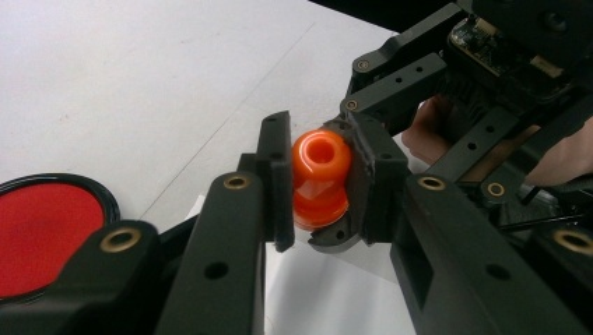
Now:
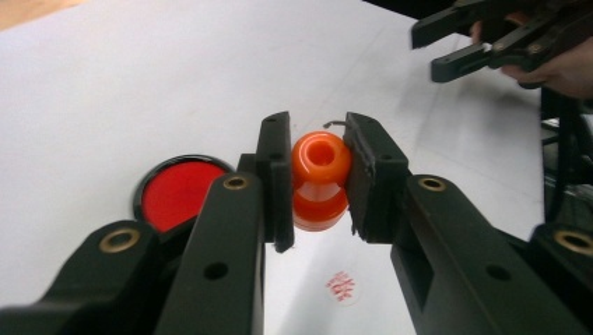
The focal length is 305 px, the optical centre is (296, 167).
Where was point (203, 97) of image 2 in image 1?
[83, 98]
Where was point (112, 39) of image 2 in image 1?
out of view
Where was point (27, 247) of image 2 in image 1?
out of view
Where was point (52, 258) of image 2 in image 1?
out of view
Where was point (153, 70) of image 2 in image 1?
[13, 65]
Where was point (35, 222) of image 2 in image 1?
out of view
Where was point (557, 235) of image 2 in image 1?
on the gripper
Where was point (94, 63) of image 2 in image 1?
out of view
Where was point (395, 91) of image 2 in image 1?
[324, 89]
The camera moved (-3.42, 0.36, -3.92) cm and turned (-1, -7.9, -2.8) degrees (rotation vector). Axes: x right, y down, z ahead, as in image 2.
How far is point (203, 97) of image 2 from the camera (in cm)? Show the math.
Match in image 1: (83, 98)
Lens distortion: small
Without the rotation = (83, 98) rotated by (1, 7.9, 2.8) degrees = (143, 89)
Parallax in x = 143 - 203 = -60 px
Pixels from centre = 143 - 296 = -153 px
Depth = (focal length * move right - pixels from centre * move ahead) / parallax = (305 * (-3.42) - (-153) * (-3.92)) / (-60) = (-1043.1 - 599.76) / (-60) = -1642.86 / (-60) = 27.4 cm
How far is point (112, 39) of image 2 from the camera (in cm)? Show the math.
Match in image 1: out of view, so can't triangulate
Depth by eye: about 29.9 cm
